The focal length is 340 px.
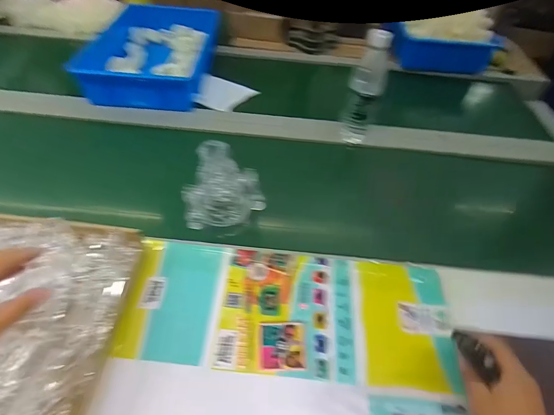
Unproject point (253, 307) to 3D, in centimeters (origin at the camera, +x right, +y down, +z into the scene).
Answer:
(-3.4, 14.3, 47.9)

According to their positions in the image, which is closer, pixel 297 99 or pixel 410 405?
pixel 410 405

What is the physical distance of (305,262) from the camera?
0.525 meters

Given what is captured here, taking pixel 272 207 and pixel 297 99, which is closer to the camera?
pixel 272 207

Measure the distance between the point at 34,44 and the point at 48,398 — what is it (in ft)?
4.170

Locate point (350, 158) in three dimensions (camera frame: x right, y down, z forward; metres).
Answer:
(0.197, -0.133, 0.903)

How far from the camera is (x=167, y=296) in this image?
48.7cm

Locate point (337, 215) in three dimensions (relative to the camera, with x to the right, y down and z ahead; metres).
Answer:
(0.165, 0.022, 0.920)

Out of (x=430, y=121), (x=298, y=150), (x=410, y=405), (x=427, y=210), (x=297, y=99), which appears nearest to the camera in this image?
(x=410, y=405)

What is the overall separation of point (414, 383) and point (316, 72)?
1166 millimetres

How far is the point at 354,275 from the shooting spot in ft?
1.713

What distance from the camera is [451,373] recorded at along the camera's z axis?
43.3 cm

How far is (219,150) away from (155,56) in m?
0.456

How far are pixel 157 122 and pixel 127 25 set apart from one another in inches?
12.51

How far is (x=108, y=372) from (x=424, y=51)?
43.12 inches

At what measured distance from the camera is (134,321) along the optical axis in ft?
1.508

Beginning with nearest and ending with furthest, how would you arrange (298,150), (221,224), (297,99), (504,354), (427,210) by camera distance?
(504,354) < (221,224) < (427,210) < (298,150) < (297,99)

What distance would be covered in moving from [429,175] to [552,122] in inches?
18.61

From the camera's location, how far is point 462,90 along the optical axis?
110.0 cm

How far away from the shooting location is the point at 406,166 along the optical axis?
0.807 metres

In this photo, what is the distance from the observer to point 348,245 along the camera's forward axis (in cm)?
87.0

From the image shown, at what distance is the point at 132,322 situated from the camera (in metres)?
0.458

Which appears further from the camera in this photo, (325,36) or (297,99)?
(297,99)
